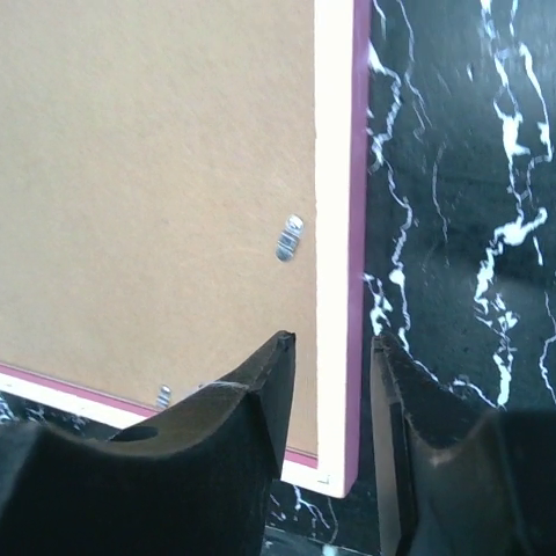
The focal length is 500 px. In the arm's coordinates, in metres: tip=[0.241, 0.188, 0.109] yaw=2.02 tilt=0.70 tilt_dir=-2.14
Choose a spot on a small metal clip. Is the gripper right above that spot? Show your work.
Small metal clip: at (291, 234)
Spot straight below the gripper: (418, 268)
Offset right in the image: about -0.064 m
Offset up in the image: about 0.013 m
Image right, in the arm's axes = (cos(yaw), sin(yaw)) = (cos(2.02), sin(2.02)) = (-0.434, 0.901)
Image up, in the arm's axes = (-sin(yaw), cos(yaw)) = (-0.901, -0.434)
Move = offset right * image right + offset up * image up = -0.064 * (-0.434, 0.901) + 0.013 * (-0.901, -0.434) = (0.016, -0.063) m
Goal = tip + move = (0.241, 0.188) + (0.016, -0.063) = (0.257, 0.125) m
Distance to move = sqrt(0.016^2 + (-0.063)^2) = 0.065 m
Lined up (within 0.02 m)? 0.065 >= 0.02, so no
